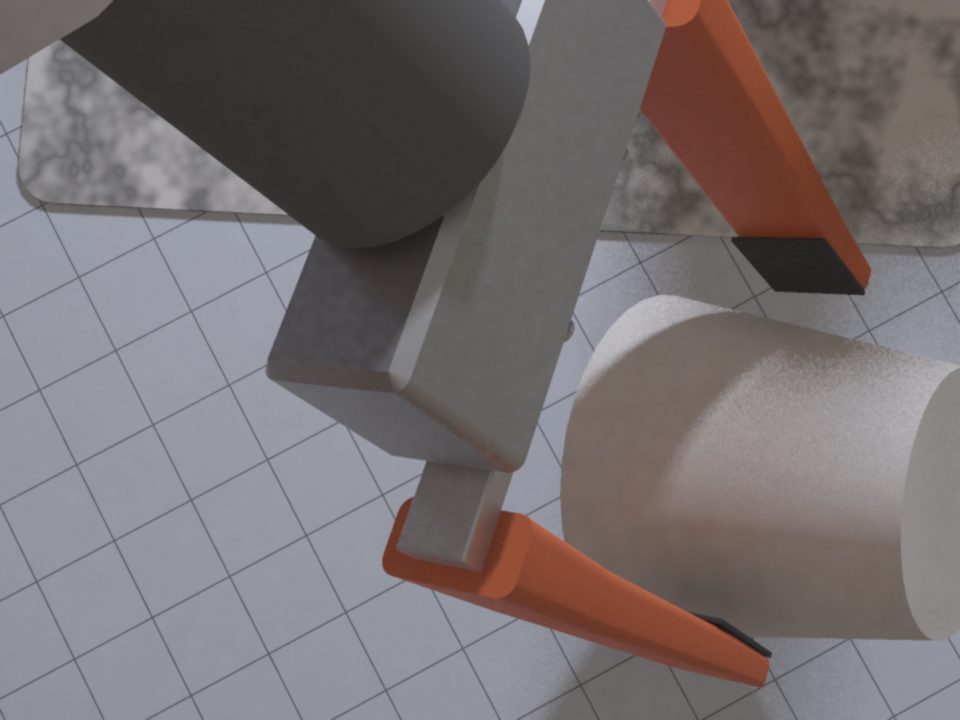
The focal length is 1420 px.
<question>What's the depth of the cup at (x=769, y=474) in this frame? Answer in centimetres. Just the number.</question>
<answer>30.9</answer>
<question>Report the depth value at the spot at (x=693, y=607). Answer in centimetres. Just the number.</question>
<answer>33.0</answer>
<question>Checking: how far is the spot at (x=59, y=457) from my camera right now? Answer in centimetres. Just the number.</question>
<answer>42.3</answer>
